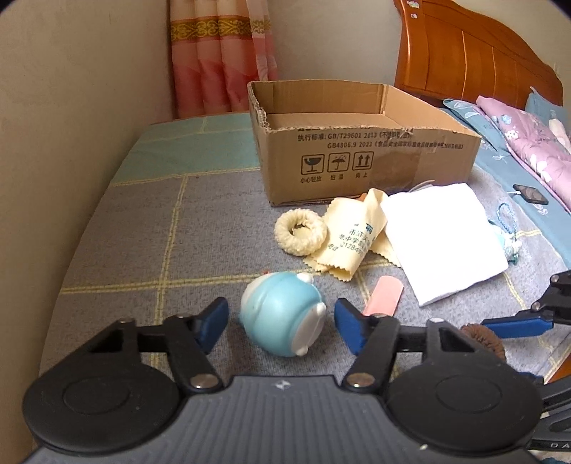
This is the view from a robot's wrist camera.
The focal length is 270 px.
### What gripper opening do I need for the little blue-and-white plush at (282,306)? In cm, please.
about 4.4cm

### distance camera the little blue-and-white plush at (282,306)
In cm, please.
about 12.6cm

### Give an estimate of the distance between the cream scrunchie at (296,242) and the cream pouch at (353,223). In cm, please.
about 4.5cm

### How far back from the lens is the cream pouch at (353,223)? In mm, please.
about 193mm

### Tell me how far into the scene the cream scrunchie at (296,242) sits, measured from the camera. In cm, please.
about 19.9cm

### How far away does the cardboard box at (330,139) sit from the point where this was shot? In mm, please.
about 206mm

